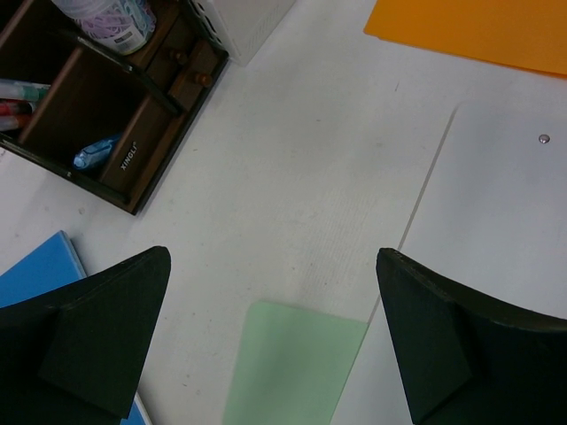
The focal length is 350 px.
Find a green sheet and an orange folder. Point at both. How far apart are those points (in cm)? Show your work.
Green sheet: pixel (298, 353), depth ≈ 28.5 cm
Orange folder: pixel (512, 33), depth ≈ 31.9 cm
Difference in the image plane ≈ 34.9 cm
Depth difference = 31.9 - 28.5 = 3.4 cm
Distance = √(difference in the image plane² + depth difference²) = √(34.9² + 3.4²) = 35.1 cm
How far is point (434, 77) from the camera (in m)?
0.325
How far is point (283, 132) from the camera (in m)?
0.343
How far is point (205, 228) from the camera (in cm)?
33.3
